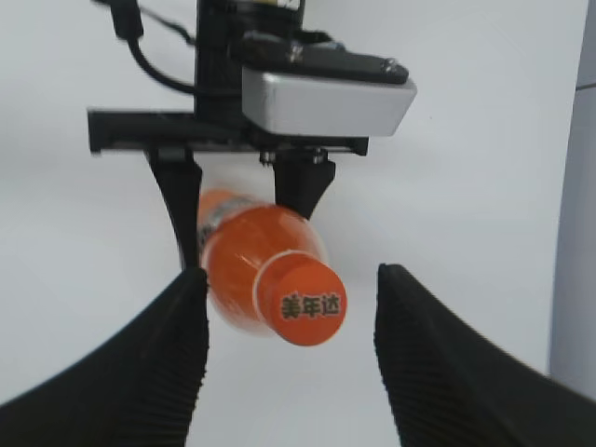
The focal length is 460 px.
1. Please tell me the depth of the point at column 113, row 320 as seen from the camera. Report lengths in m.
0.364
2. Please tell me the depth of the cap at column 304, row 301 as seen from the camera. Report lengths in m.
0.161
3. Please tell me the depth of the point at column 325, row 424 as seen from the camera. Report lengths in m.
0.417
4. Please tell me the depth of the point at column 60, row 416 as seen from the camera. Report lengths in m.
0.062
